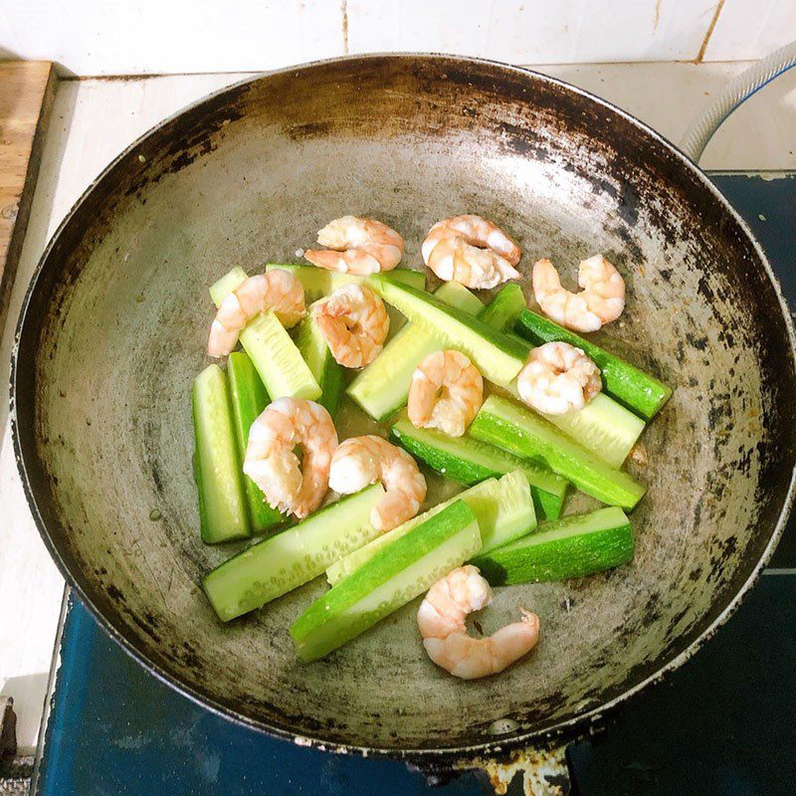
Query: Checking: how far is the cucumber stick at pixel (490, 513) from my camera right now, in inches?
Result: 19 inches
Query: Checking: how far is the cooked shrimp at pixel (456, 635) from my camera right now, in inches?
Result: 18 inches
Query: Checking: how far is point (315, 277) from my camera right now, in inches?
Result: 21 inches
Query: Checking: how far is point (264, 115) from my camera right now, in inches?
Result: 21 inches
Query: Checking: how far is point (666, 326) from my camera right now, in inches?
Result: 21 inches
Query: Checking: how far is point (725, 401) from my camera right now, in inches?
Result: 20 inches
